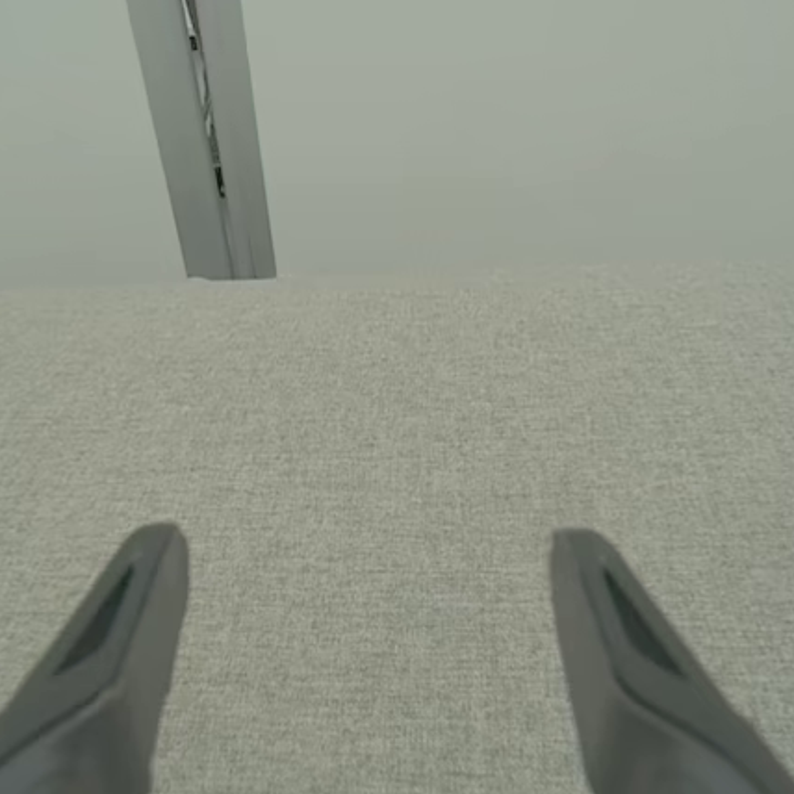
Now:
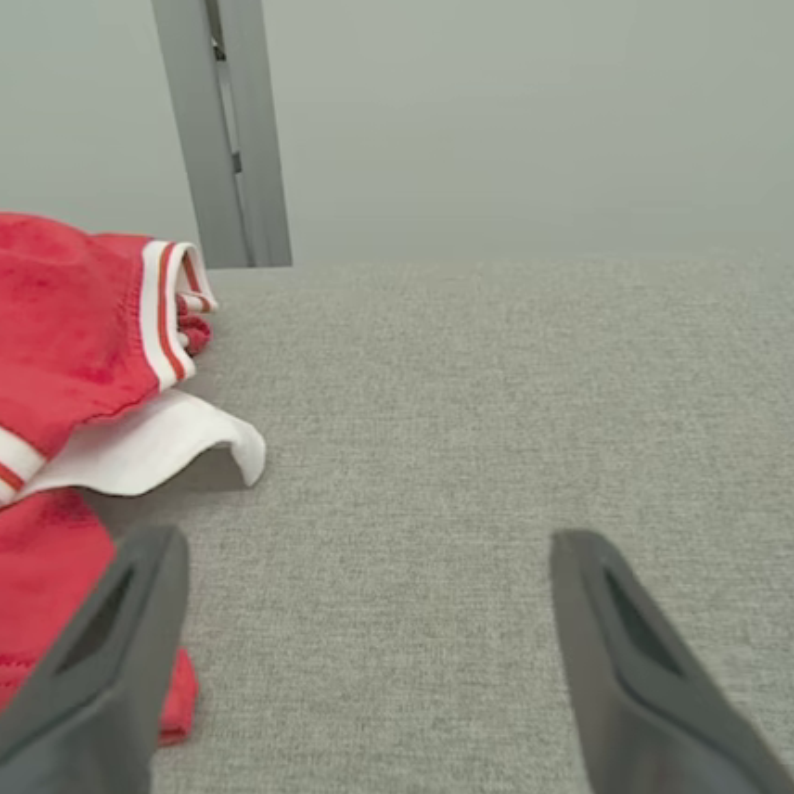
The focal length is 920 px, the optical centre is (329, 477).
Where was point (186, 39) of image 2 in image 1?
[160, 28]
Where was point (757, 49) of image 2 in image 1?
[755, 45]
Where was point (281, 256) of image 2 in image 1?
[263, 262]
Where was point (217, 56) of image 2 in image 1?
[193, 45]
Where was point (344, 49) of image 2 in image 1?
[326, 45]
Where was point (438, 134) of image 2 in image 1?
[425, 134]
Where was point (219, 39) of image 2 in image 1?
[196, 29]
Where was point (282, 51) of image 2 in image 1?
[262, 47]
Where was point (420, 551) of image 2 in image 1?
[399, 615]
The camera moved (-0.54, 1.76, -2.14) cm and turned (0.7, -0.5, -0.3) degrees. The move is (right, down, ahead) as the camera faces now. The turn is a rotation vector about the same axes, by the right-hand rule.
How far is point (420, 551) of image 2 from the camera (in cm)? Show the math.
Same point in image 1: (399, 615)
Lens distortion: small
Corrected for the turn = (399, 615) rotated by (-0.7, 0.5, 0.3) degrees = (406, 627)
Parallax in y = 627 − 551 = 76 px
Pixels from centre = 627 − 477 = 150 px
Depth = (focal length × move down − pixels from centre × move ahead) ÷ parallax = (920 × 1.76 − 150 × (-2.14)) ÷ 76 = (1619.2 − (-321)) ÷ 76 = 1940.2 ÷ 76 = 25.5 cm
